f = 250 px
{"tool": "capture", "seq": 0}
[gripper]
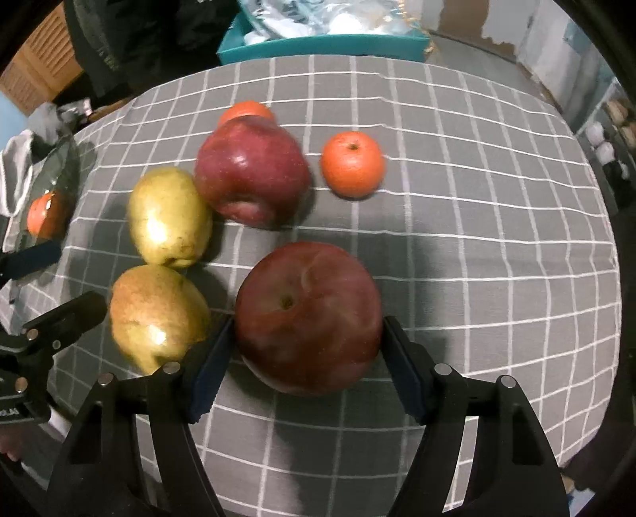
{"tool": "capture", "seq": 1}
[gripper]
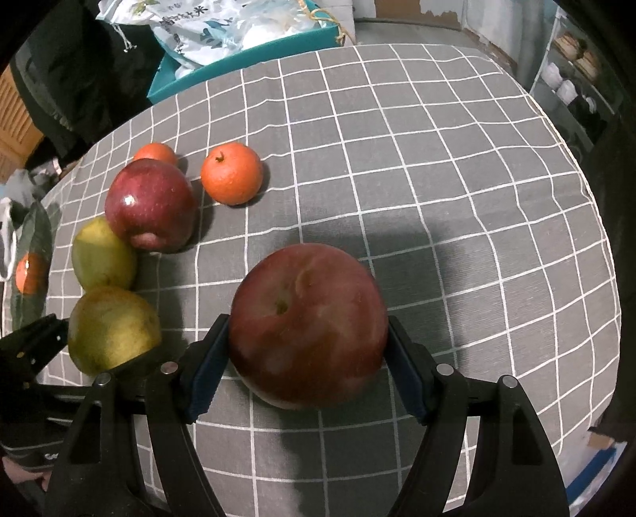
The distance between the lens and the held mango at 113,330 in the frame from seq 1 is 108 mm.
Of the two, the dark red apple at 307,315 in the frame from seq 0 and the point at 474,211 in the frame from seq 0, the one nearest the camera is the dark red apple at 307,315 in the frame from seq 0.
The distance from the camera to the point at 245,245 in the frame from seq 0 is 169 mm.
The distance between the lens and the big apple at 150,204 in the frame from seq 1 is 125 mm.
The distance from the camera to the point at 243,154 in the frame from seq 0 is 113 mm.
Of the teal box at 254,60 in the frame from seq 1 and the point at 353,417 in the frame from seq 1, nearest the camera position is the point at 353,417 in the frame from seq 1.
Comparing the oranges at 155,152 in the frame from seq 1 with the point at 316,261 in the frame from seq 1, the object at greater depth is the oranges at 155,152 in the frame from seq 1.
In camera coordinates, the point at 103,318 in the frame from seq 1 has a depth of 106 mm.
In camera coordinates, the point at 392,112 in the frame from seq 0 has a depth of 182 mm.
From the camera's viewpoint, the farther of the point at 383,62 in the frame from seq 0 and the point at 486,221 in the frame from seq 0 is the point at 383,62 in the frame from seq 0.
